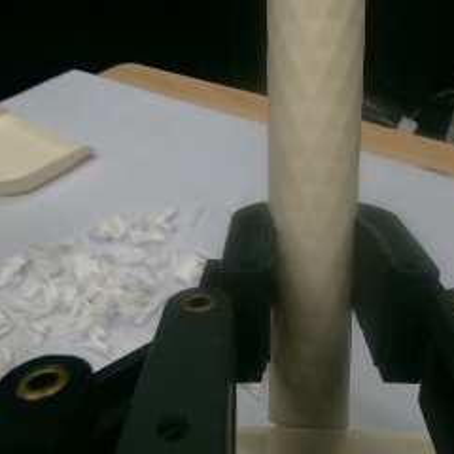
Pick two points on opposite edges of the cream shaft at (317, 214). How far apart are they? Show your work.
Real size ~ 1.9 cm
Opposite edges: (271, 214), (354, 214)
Apparent size = 354 - 271 = 83 px
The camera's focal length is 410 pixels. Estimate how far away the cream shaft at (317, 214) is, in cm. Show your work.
Distance = focal length * real size / apparent size = 410 * 1.9 / 83 = 9.4 cm
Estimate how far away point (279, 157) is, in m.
0.092
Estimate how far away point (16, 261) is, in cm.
32.8
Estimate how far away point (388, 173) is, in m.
0.413
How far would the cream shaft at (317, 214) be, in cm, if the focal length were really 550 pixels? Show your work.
Distance = focal length * real size / apparent size = 550 * 1.9 / 83 = 12.6 cm
